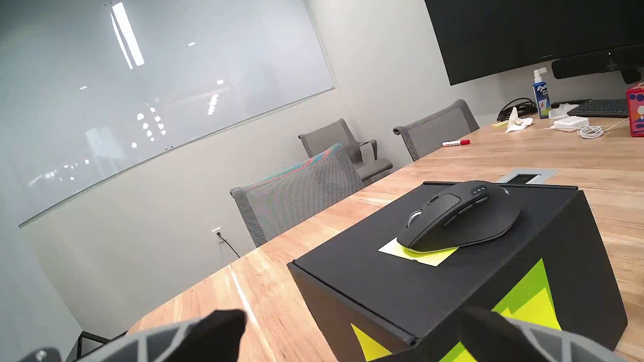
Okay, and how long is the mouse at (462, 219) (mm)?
Somewhere around 92 mm.
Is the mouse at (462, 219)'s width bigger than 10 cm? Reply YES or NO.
NO
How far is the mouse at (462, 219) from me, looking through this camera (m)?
It's about 0.268 m away.
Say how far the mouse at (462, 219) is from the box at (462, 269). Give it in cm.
approx 5.2 cm
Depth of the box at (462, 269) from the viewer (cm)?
The box at (462, 269) sits about 23.4 cm away.
